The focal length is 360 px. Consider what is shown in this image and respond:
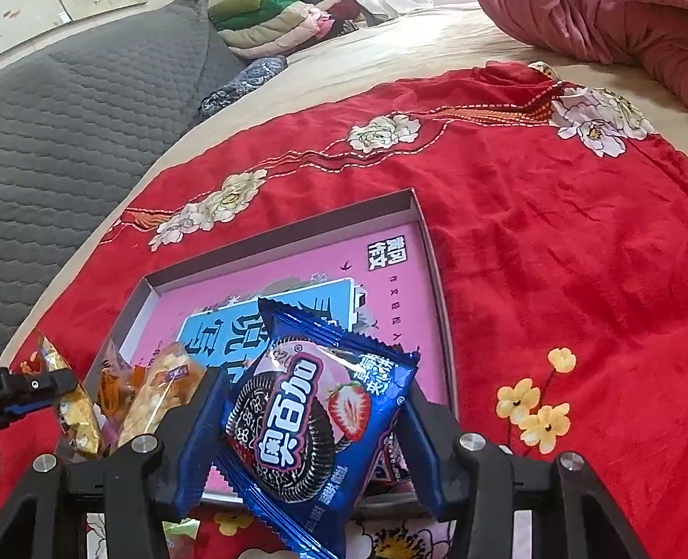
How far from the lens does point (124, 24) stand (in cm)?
92.5

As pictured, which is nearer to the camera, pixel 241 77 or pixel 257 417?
pixel 257 417

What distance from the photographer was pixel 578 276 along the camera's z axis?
0.619 feet

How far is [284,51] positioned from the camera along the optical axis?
1.515 metres

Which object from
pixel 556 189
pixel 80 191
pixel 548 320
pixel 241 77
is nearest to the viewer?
pixel 548 320

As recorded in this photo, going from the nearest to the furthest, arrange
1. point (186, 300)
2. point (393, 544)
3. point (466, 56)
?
point (393, 544)
point (186, 300)
point (466, 56)

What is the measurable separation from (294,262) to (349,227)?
58mm

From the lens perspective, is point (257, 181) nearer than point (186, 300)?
No

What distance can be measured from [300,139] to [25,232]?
0.650 m

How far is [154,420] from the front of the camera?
0.172m

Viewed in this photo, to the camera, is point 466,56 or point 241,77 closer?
point 466,56

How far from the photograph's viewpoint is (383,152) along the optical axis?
0.381 m

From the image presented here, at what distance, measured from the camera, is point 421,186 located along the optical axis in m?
0.314

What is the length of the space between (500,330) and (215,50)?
5.699 ft

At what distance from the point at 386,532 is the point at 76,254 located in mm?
812

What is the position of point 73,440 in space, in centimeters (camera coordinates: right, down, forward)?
(-18.7, 11.4, 17.7)

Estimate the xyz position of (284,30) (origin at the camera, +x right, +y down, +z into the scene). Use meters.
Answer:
(-0.266, -1.247, 1.448)

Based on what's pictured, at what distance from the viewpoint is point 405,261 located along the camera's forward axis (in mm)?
260

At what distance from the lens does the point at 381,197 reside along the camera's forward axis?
28.0 centimetres

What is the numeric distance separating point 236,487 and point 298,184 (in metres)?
0.354

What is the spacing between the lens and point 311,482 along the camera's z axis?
89mm

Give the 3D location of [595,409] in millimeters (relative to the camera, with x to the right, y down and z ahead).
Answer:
(125, 62, 134)

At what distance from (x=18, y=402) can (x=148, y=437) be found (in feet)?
0.634
